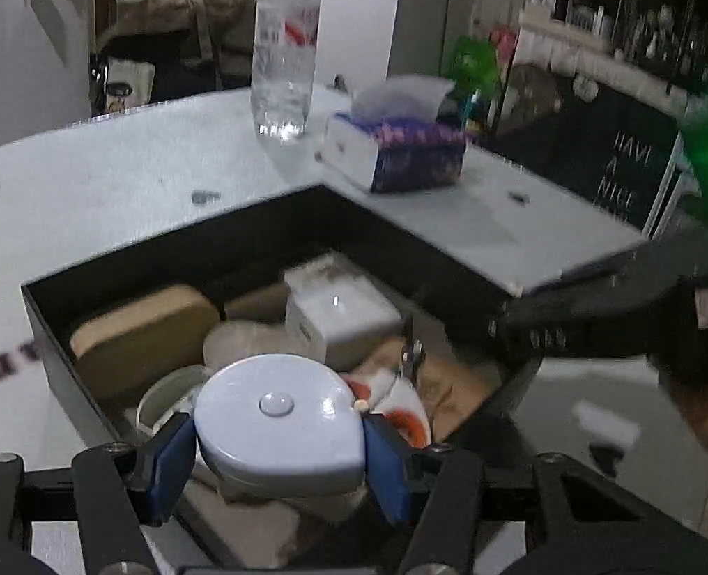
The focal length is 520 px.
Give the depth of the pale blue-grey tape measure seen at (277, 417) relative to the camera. Approximately 13.9 cm.
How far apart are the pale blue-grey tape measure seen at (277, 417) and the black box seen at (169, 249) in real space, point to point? Approximately 15.5 cm.
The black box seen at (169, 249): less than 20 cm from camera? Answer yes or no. No.
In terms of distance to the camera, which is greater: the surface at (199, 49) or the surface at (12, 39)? The surface at (199, 49).
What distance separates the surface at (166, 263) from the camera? Approximately 26.4 cm.
